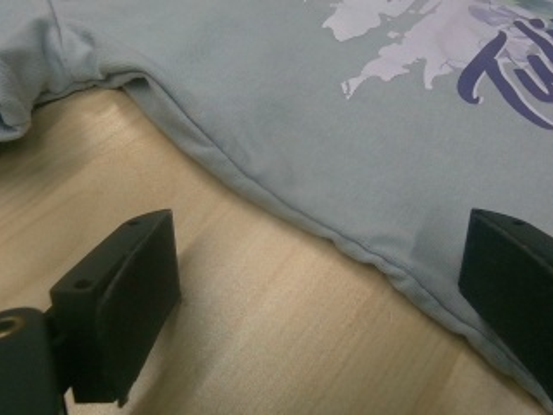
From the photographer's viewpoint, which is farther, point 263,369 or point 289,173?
point 289,173

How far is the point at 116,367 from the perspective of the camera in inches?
2.57

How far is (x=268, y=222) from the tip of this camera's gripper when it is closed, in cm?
1.4

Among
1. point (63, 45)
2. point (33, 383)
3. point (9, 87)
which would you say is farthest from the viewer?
point (63, 45)

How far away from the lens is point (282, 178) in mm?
118

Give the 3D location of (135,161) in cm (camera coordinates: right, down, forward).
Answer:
(-4.7, -1.5, 12.5)

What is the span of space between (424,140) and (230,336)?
87mm

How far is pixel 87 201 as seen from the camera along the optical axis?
117 mm

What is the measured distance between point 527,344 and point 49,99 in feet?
0.522

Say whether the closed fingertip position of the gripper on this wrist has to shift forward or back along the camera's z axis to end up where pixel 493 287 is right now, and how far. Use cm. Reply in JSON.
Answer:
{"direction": "back", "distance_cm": 3.6}

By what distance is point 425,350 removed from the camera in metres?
0.096

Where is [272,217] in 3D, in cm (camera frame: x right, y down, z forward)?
(-0.1, 0.3, 11.5)

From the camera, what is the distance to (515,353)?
0.072 m

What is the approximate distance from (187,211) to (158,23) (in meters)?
0.091

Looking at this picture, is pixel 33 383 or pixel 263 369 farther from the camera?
pixel 263 369

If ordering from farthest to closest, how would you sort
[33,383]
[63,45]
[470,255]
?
[63,45] > [470,255] > [33,383]

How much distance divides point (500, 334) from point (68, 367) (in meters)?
0.082

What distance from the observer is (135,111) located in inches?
5.33

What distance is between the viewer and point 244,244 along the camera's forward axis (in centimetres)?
11.0

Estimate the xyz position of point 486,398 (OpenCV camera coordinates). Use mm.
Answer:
(51, 47, 90)

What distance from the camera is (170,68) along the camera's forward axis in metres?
0.140

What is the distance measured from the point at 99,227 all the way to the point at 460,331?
105 mm

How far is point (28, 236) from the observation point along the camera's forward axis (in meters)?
0.112

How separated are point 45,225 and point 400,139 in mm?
115

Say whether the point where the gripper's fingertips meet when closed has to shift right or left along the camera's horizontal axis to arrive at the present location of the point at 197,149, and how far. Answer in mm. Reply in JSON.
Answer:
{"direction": "left", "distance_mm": 37}

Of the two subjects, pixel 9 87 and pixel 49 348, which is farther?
pixel 9 87

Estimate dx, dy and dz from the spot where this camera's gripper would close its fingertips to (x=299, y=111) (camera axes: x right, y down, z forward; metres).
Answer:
(-0.003, -0.041, 0.017)
